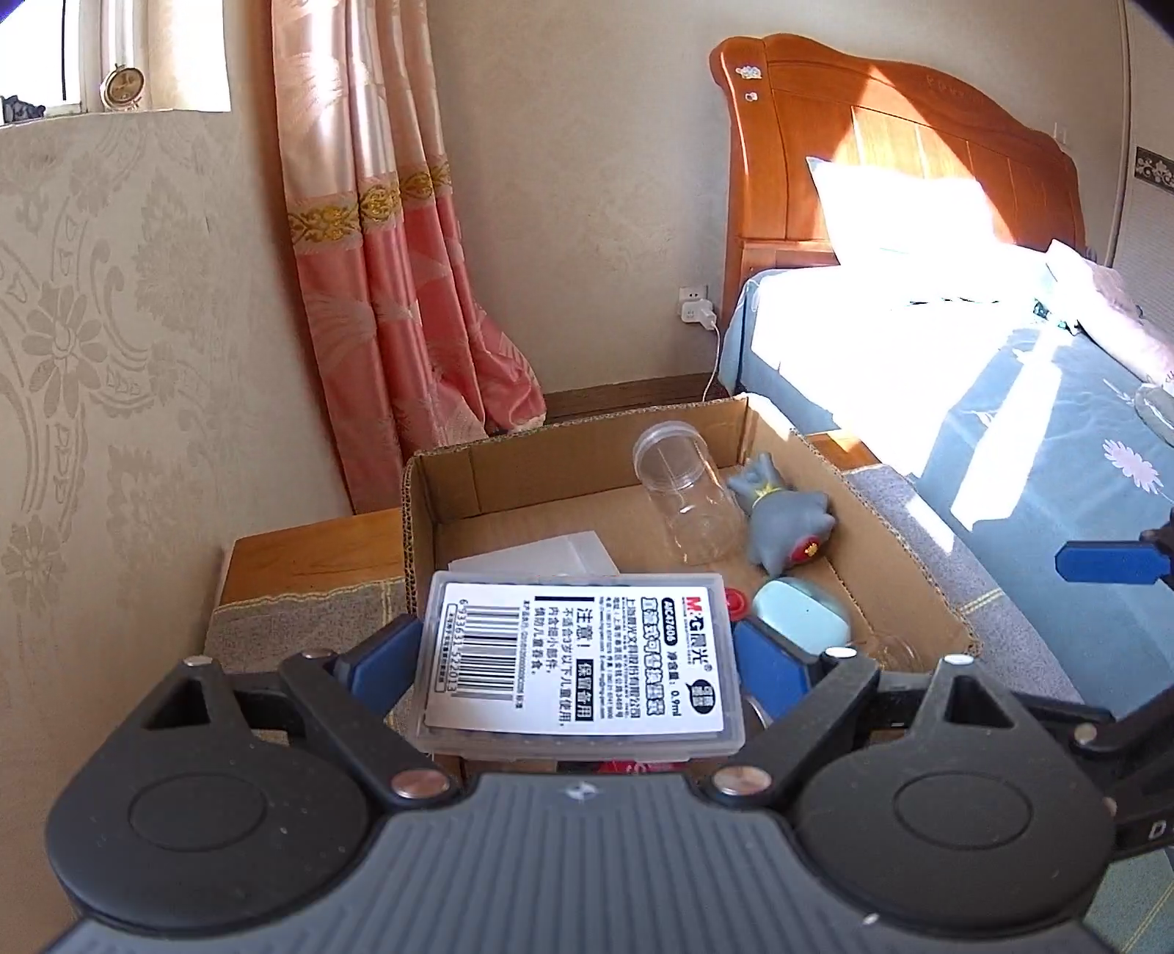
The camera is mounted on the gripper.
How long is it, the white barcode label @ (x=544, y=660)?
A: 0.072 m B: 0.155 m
A: 0.072 m
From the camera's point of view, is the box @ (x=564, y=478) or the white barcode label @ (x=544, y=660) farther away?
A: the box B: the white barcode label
A: the box
